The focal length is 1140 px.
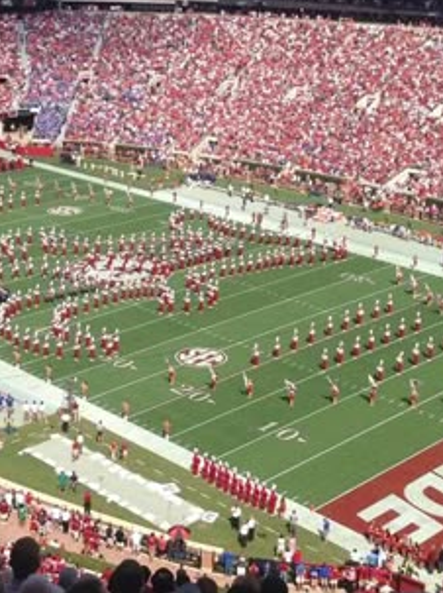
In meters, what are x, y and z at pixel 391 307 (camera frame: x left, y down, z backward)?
(-4.70, 0.28, -32.10)

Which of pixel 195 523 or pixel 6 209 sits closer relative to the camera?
pixel 195 523

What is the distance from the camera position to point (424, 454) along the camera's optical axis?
23751mm

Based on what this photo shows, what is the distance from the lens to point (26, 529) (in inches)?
764

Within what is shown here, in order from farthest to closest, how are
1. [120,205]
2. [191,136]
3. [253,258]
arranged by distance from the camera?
[191,136], [120,205], [253,258]

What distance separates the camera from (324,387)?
26851 millimetres

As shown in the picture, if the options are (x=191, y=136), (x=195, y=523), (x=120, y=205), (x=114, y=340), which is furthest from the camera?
(x=191, y=136)

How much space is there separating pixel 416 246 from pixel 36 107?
23.5 metres

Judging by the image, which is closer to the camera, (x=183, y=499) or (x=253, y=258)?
(x=183, y=499)

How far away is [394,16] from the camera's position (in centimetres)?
5550

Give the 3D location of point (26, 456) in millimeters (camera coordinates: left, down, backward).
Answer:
(3970, 3246, -23176)

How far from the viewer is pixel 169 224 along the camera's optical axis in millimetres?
39420

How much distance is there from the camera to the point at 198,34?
58727 mm

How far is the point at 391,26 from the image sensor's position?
2141 inches

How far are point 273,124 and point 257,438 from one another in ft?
91.0

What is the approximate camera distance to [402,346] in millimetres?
29520

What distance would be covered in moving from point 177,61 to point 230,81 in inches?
172

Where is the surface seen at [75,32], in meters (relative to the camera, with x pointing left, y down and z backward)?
(7.91, -14.31, -60.79)

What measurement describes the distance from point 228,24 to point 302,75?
8062mm

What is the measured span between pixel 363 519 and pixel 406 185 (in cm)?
2455

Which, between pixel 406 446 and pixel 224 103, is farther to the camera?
pixel 224 103

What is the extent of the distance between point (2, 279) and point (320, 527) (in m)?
15.8

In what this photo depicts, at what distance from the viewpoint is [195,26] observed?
59.5 m
